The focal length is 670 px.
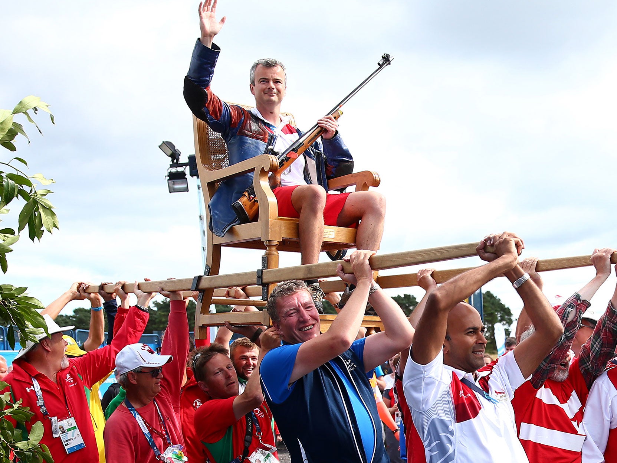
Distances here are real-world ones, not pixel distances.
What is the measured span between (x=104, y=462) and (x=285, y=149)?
2.45 metres

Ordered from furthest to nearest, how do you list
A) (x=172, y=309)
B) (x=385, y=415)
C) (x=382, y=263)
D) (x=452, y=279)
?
(x=385, y=415) → (x=172, y=309) → (x=382, y=263) → (x=452, y=279)

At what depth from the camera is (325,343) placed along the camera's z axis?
2.46 metres

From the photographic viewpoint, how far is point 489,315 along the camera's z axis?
1261 inches

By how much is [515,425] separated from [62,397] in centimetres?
233

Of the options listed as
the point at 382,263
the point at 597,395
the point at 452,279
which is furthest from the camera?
the point at 597,395

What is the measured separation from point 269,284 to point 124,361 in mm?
945

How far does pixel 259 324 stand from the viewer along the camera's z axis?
13.0 ft

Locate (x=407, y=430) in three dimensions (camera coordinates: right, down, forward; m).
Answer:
(0.45, 0.90, 3.04)

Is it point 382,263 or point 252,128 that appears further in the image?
point 252,128

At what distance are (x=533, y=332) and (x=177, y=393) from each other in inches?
90.9

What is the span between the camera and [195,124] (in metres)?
4.46

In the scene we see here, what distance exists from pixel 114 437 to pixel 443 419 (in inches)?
78.6

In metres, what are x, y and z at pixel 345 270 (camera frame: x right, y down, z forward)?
(0.15, 0.16, 2.76)

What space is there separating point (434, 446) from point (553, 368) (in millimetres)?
1225

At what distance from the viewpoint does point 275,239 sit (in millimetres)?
3687

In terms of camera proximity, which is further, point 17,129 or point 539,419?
point 539,419

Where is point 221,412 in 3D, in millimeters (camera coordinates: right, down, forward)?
(-447, 931, 3410)

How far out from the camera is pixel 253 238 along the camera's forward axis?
388 cm

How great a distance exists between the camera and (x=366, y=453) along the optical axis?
99.4 inches

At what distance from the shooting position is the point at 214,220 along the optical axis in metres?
4.18

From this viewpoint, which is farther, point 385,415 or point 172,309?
point 385,415

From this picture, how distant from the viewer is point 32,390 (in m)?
3.45
